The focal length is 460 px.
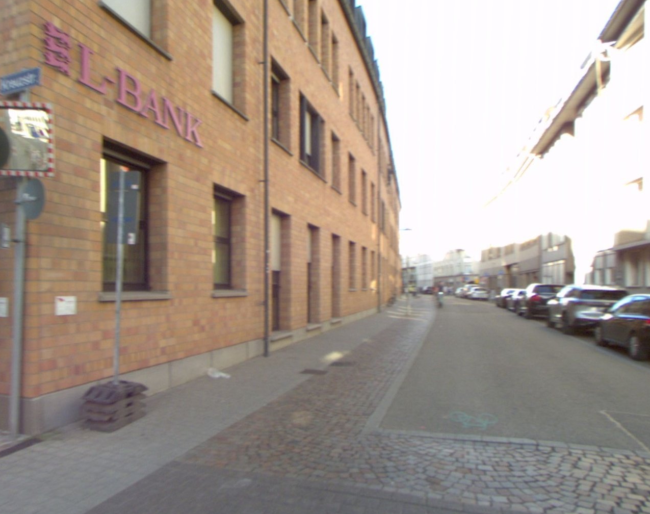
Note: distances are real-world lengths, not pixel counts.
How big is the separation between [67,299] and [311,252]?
11.0m

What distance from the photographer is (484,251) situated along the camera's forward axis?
71.2 meters

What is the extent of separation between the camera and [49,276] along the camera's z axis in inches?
184

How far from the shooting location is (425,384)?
26.5 feet

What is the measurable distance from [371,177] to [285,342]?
1506 centimetres

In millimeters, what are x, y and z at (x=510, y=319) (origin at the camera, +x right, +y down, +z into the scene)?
(7912, 2855, 22434)

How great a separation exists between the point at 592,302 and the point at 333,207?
8461 millimetres

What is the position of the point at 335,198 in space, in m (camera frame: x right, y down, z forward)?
(0.18, -2.12, 17.60)

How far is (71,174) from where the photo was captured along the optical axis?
198 inches

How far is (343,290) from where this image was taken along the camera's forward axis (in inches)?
739

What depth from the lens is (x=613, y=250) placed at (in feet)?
78.8

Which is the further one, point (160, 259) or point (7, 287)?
point (160, 259)

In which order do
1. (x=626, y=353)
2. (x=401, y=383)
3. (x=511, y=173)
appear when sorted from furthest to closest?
(x=511, y=173) > (x=626, y=353) > (x=401, y=383)

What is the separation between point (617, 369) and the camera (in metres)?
10.3

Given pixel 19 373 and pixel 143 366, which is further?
pixel 143 366

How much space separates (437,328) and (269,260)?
9.53 meters

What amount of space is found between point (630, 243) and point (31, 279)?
73.6 feet

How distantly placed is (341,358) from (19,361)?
777cm

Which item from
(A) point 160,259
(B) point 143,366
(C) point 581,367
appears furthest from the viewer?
(C) point 581,367

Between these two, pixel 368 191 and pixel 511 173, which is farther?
pixel 511 173

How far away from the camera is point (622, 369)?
33.5 ft

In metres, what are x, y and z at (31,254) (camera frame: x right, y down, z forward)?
(-3.11, -0.04, 4.44)

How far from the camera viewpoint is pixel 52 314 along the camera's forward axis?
4675 mm
